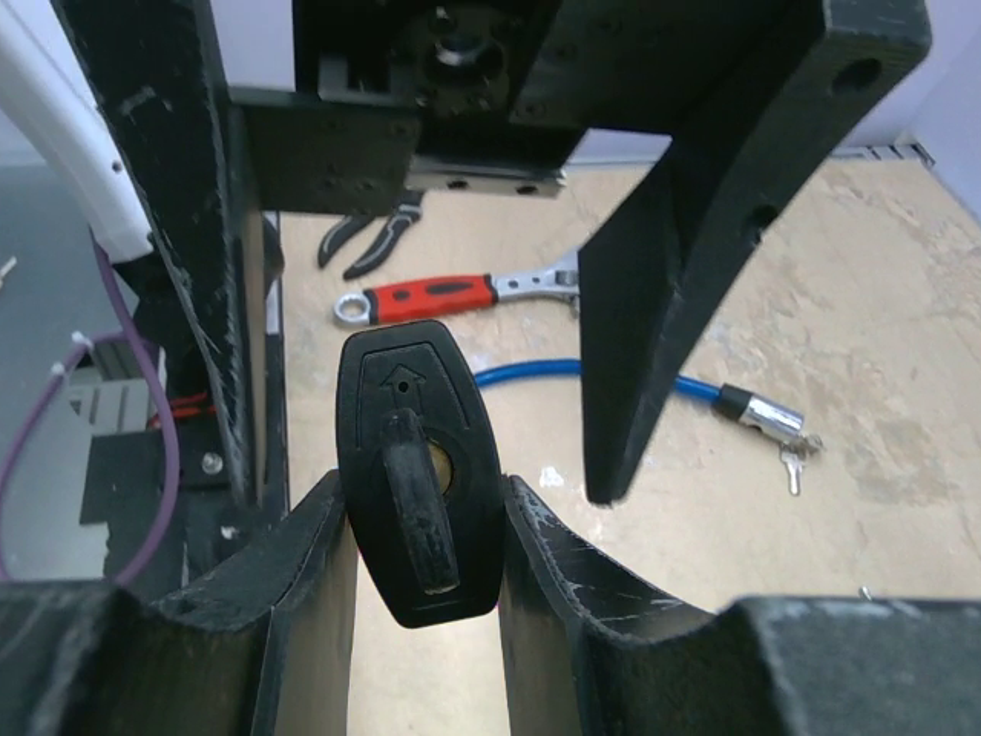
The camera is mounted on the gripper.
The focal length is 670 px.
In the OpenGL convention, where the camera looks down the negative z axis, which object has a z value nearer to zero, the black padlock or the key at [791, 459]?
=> The black padlock
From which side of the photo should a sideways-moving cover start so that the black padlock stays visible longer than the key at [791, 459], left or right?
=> Right
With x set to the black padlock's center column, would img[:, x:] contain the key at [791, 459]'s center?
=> Yes
